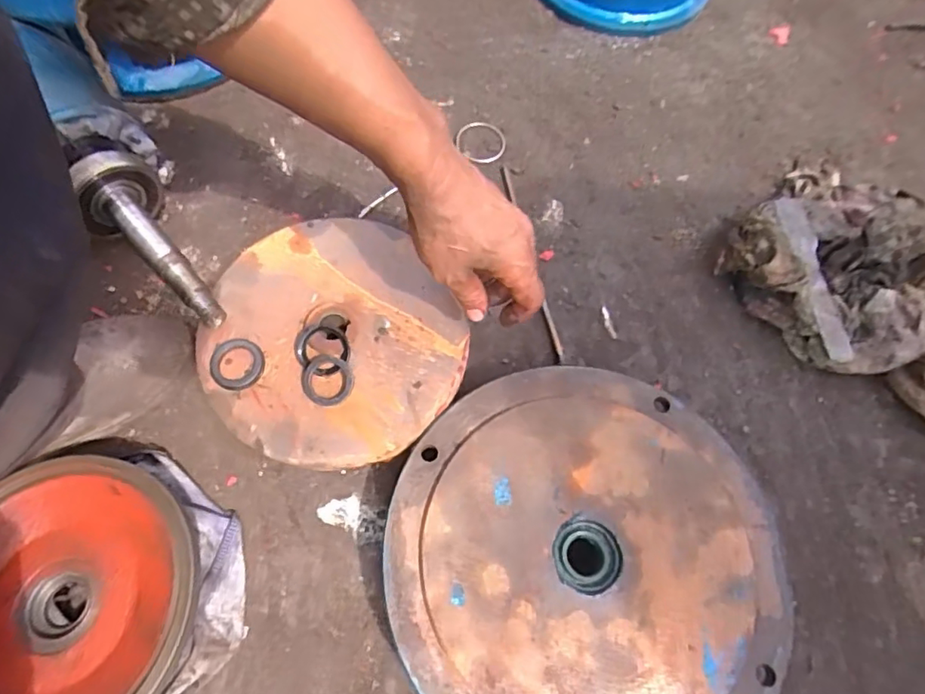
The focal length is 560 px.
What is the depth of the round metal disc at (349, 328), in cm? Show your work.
Endpoints: (195, 344), (470, 344)
Real span: about 24.5 cm
Apparent span = 470 - 195 = 275 px
Depth = focal length * real span / apparent span = 560 * 24.5 / 275 = 49.9 cm
